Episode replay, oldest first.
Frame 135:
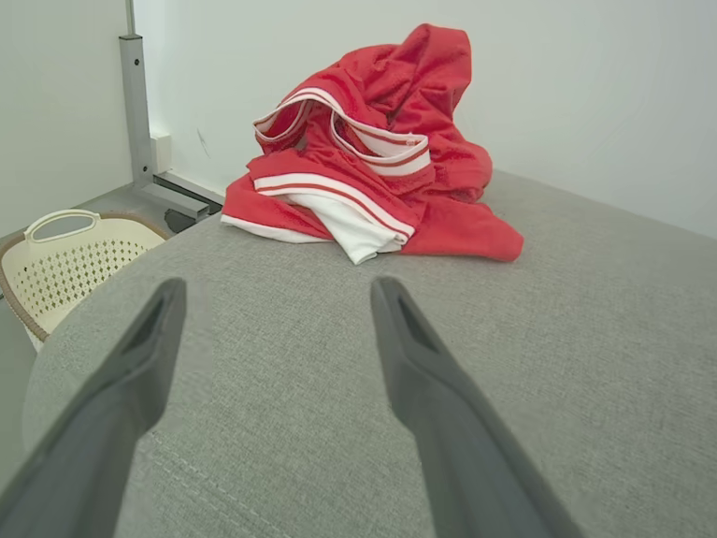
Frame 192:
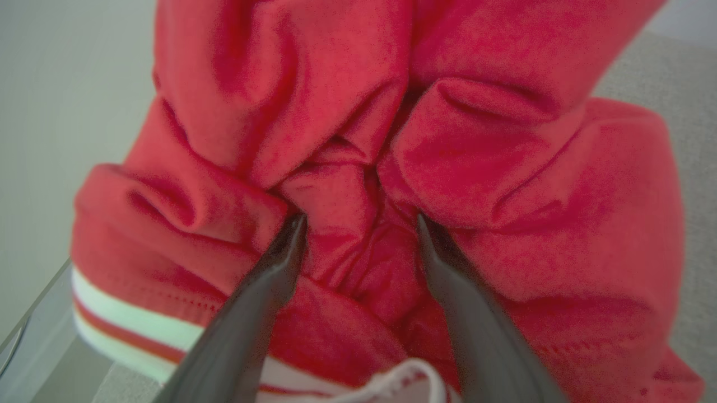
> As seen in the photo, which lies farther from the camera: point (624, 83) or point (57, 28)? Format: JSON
{"answer": "point (57, 28)"}
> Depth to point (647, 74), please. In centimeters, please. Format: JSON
{"answer_cm": 17.4}
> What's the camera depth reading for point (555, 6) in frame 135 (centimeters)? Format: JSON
{"answer_cm": 63.5}
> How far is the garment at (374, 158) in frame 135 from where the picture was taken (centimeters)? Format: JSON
{"answer_cm": 34.5}
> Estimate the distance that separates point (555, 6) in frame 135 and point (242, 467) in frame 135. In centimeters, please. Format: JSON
{"answer_cm": 67.5}
